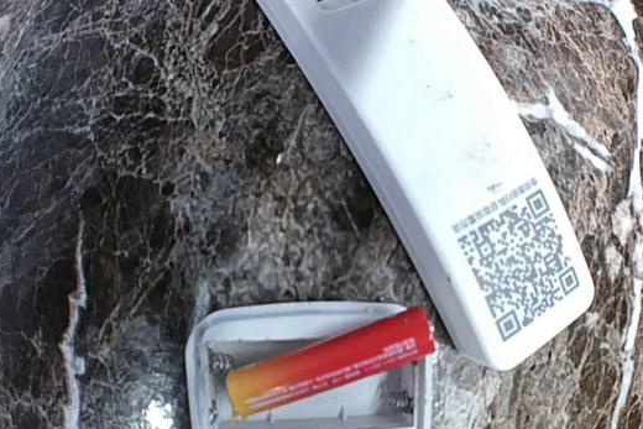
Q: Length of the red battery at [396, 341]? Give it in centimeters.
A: Approx. 4.4 cm.
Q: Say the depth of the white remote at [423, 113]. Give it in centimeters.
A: Approx. 8.0 cm.
